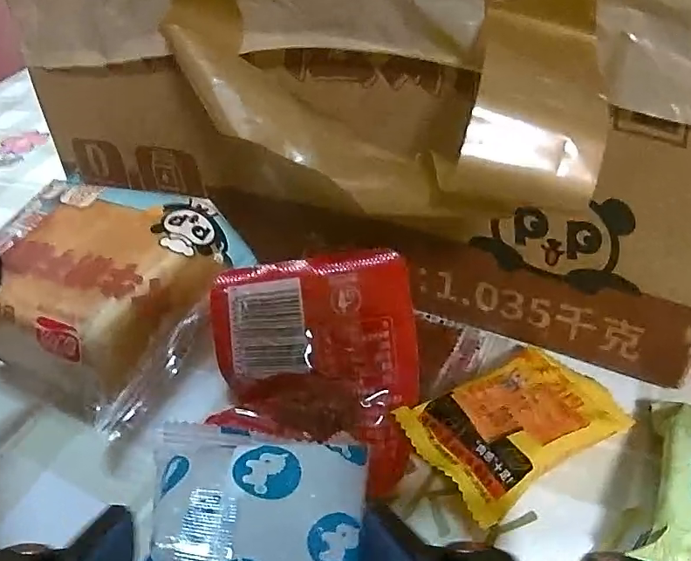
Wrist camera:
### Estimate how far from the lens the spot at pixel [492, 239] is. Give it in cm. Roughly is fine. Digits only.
20

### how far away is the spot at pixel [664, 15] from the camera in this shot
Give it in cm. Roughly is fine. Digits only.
13

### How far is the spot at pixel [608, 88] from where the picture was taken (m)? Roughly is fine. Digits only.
0.15

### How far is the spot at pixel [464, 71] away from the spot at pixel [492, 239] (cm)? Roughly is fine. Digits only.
6

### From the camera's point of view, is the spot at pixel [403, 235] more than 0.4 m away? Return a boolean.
False

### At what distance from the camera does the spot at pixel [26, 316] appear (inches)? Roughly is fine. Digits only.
8

